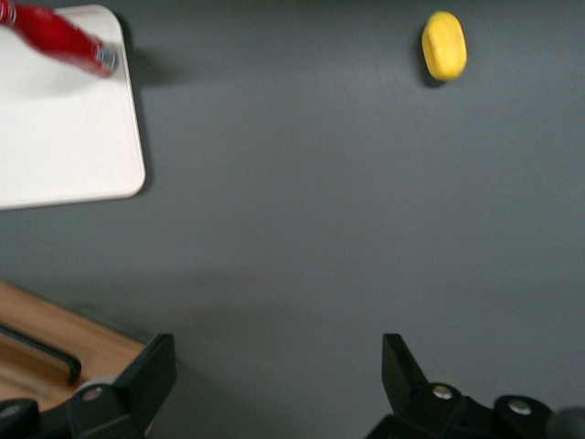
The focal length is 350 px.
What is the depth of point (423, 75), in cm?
50.6
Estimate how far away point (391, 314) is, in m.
0.571
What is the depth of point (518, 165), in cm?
52.7
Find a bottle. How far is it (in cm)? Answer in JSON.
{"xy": [46, 31], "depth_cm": 38.3}
